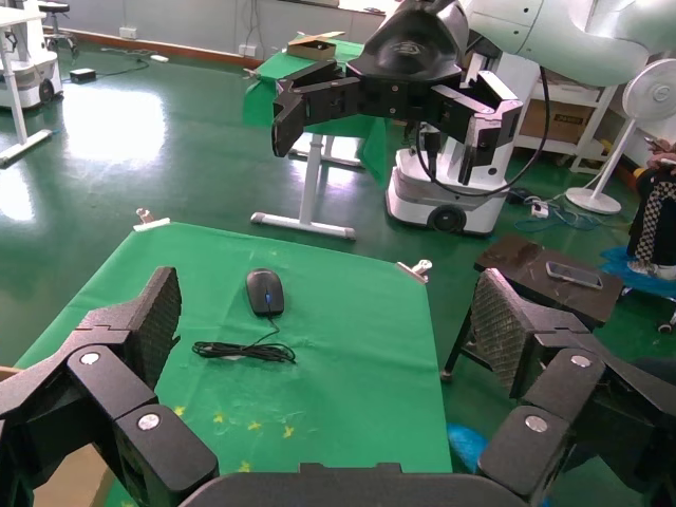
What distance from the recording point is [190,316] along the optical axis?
716 millimetres

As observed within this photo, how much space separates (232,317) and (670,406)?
2.217ft

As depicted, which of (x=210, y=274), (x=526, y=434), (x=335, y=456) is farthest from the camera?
(x=210, y=274)

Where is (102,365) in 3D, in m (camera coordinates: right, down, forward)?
(-0.052, 0.025, 0.097)

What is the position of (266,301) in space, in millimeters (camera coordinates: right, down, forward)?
(-117, 78, 742)

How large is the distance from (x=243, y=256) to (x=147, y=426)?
804 millimetres

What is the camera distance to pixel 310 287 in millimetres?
819

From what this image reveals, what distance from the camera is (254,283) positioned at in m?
0.765

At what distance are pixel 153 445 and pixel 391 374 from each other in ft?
2.044

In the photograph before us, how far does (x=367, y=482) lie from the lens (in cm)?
7.1

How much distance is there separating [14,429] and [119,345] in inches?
1.12

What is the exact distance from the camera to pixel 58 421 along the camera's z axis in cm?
9.2

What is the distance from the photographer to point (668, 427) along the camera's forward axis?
9.6 cm

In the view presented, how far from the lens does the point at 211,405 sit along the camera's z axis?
1.920 feet

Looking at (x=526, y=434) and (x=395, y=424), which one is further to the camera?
(x=395, y=424)

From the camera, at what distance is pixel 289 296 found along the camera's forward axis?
0.793 meters

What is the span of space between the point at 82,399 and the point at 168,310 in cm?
4.9

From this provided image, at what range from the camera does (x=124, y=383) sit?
0.303 feet

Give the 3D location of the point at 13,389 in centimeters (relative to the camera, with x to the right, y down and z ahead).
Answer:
(-6.8, 2.9, 9.0)

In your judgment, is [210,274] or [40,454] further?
[210,274]

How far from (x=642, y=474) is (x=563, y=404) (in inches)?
1.08

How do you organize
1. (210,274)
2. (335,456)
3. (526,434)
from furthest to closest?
1. (210,274)
2. (335,456)
3. (526,434)

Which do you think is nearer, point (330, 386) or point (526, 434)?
point (526, 434)
